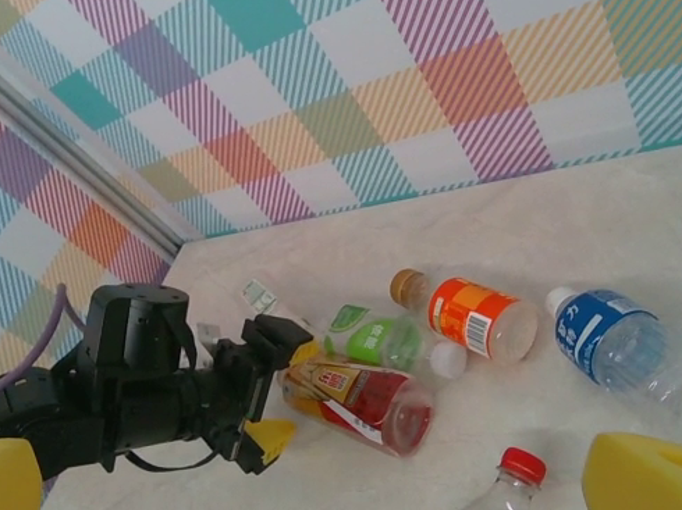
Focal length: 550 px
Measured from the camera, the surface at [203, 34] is 0.624 meters away.
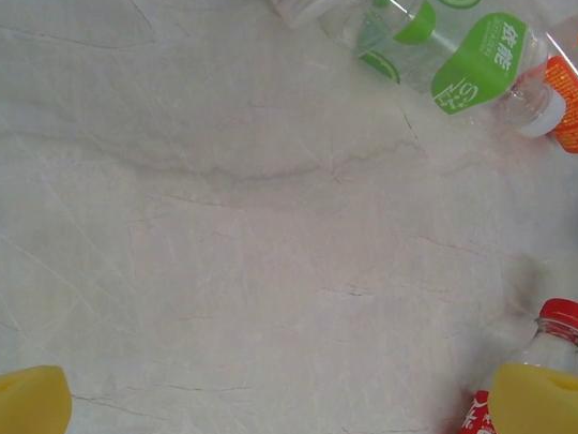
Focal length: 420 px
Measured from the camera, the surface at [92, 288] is 0.180 meters away.
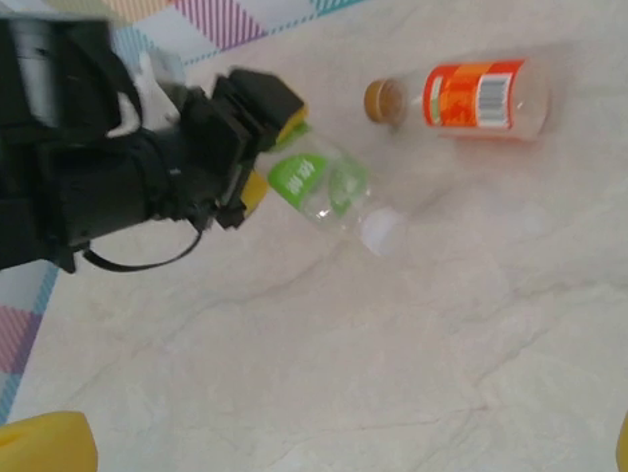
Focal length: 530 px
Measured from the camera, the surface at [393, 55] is 0.526 meters away.
